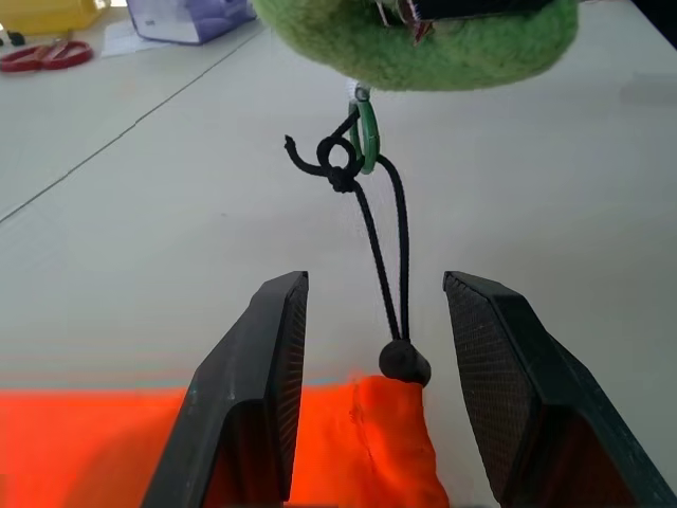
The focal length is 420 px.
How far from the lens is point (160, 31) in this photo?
0.45 meters

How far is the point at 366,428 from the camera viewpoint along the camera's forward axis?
0.342 feet

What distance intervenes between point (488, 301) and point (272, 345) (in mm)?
40

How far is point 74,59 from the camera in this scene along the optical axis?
0.42 m

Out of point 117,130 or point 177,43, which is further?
point 177,43

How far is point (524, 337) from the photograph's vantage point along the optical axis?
6.9cm

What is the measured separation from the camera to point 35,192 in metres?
0.24

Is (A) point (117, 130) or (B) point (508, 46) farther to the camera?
(A) point (117, 130)

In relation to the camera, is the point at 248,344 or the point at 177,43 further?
the point at 177,43

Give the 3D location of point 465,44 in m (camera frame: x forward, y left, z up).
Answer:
(0.080, -0.025, 0.042)

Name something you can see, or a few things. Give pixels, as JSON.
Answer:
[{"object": "dark cord", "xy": [378, 250]}]

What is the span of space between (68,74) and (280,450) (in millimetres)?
472

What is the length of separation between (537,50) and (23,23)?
645 mm

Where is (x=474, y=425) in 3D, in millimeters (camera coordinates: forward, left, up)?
(88, -29, -35)

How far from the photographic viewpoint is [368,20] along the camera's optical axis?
0.254ft

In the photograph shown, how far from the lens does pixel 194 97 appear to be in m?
0.33

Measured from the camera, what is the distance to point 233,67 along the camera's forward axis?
0.37 meters

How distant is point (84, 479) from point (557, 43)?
146mm
